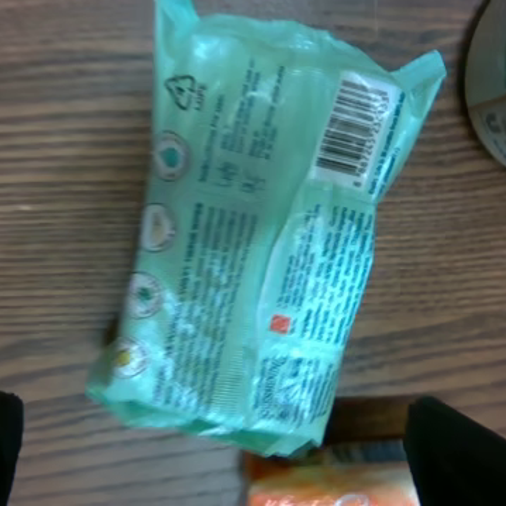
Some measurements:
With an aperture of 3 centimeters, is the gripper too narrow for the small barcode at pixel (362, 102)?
nope

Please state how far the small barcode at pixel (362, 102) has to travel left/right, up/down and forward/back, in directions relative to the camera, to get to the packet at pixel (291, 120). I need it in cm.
2 centimeters left, 1 centimeter down, 0 centimeters back

